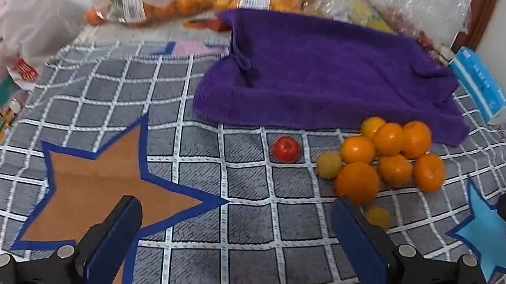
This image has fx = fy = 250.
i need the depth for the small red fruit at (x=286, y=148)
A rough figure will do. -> 0.22 m
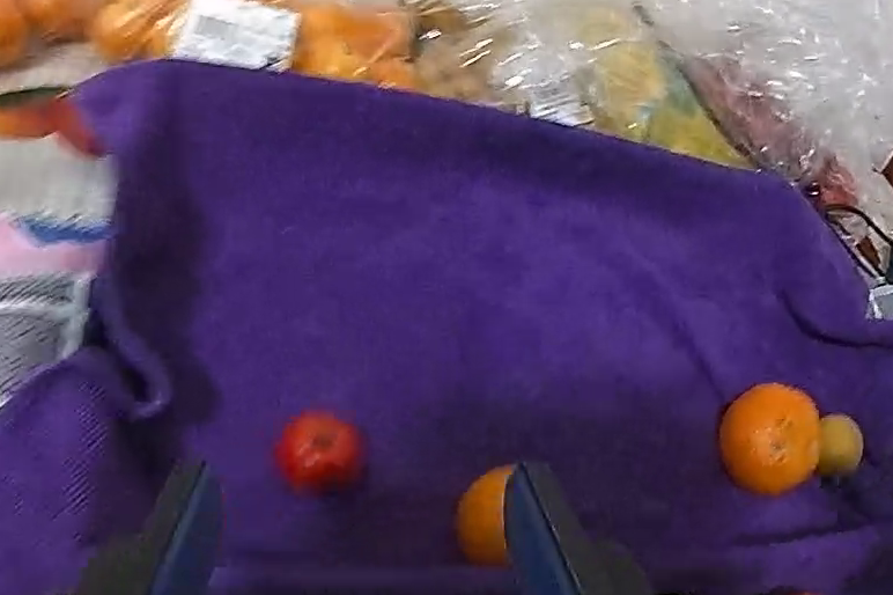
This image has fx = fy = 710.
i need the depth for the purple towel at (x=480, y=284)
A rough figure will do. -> 0.27 m
